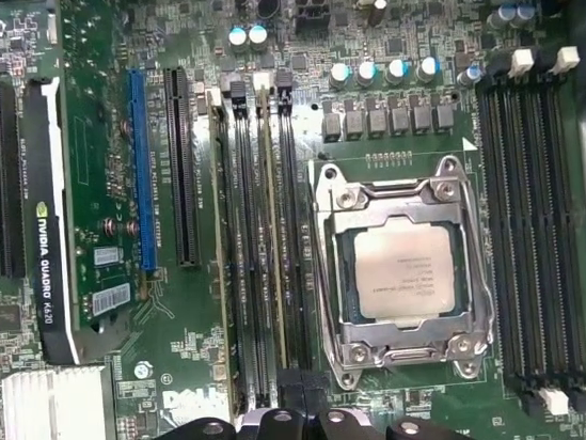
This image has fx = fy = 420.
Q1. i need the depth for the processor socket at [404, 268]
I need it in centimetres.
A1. 19.0

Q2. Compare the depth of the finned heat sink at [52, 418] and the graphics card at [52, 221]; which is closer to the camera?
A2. graphics card

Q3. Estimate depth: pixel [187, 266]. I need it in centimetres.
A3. 19.2

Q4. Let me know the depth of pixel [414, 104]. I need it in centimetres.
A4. 20.0

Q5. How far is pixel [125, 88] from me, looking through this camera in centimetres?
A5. 17.7

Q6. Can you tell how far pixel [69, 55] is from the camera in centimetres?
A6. 12.8

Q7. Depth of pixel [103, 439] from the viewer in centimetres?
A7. 17.9

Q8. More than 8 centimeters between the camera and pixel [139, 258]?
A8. Yes

